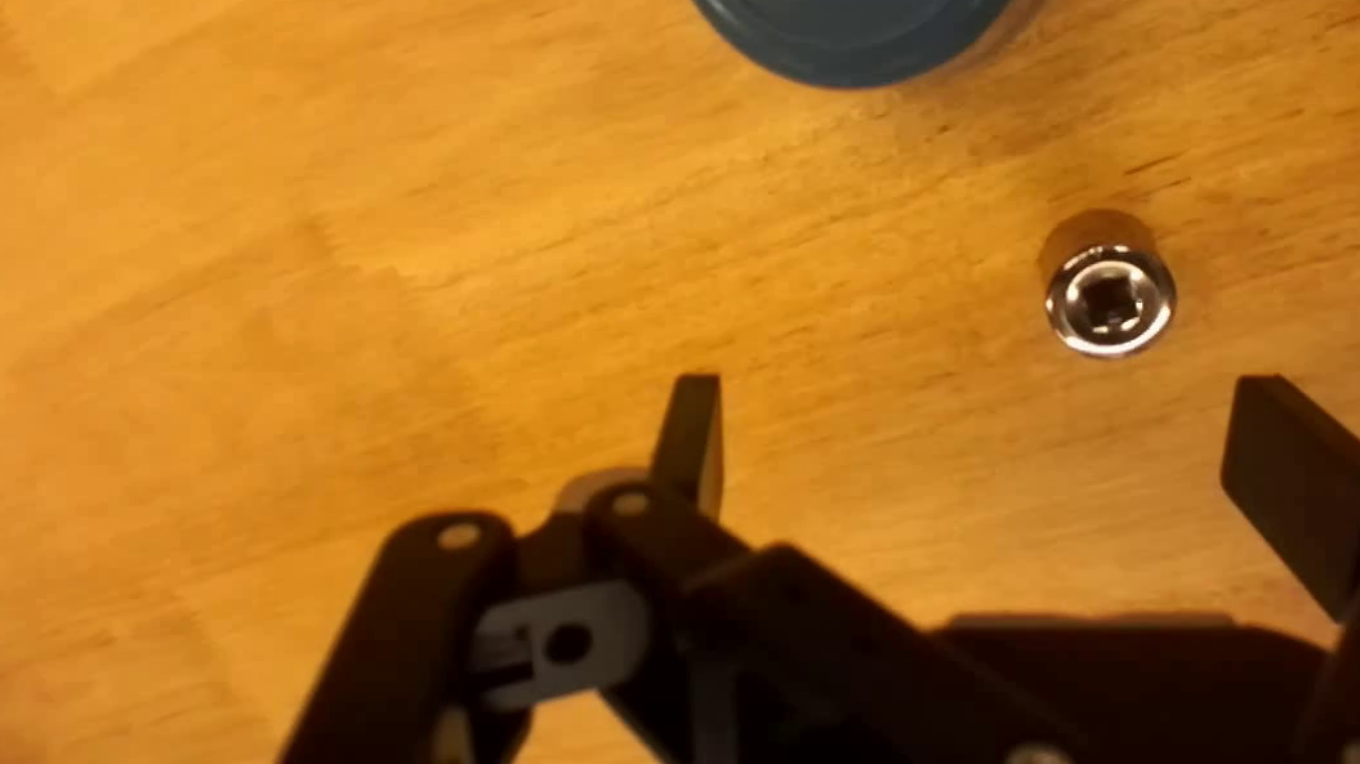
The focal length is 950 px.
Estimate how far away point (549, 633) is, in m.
0.111
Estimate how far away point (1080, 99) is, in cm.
21.7
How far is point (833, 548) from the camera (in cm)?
27.2
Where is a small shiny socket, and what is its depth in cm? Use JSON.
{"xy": [1110, 285], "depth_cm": 19.9}
